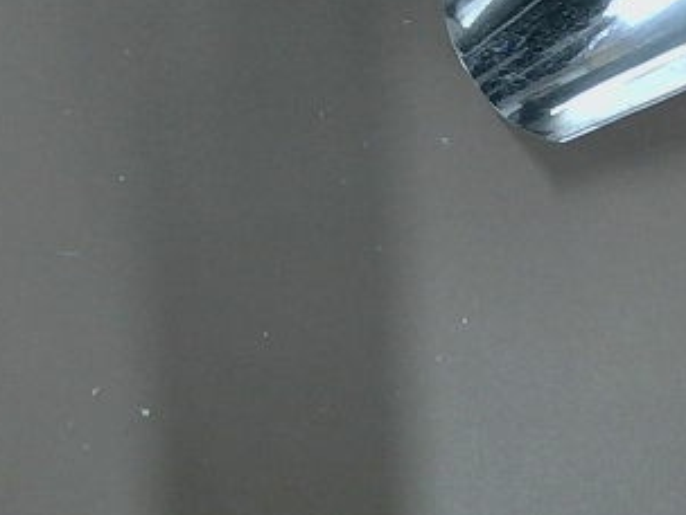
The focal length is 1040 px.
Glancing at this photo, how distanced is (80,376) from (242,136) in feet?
0.341

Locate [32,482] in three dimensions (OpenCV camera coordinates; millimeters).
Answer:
(-110, 80, 403)

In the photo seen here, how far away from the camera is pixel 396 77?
1.191 feet

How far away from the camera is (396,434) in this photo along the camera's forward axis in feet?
1.235

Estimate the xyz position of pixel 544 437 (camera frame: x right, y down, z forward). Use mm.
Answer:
(71, 63, 367)

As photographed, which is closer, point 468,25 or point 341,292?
point 468,25

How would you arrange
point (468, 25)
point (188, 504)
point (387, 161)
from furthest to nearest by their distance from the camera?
1. point (188, 504)
2. point (387, 161)
3. point (468, 25)

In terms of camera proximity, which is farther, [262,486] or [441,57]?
[262,486]

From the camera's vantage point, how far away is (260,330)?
382mm

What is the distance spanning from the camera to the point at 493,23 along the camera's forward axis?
1.113 ft

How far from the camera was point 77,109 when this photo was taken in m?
0.385

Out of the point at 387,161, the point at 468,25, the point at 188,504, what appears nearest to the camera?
the point at 468,25

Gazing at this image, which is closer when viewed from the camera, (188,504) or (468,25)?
(468,25)

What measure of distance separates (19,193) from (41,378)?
0.219 ft

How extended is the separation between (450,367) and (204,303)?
0.296ft

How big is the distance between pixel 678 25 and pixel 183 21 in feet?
0.565

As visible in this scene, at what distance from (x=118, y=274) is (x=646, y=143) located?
0.632ft

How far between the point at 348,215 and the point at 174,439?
0.102 metres

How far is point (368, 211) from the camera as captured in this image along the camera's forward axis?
0.370 metres

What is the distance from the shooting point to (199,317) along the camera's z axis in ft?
1.264

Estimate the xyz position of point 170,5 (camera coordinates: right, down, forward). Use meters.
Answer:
(-0.061, -0.089, 0.375)

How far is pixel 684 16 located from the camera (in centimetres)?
31.9

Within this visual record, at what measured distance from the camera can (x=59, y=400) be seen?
39.8cm
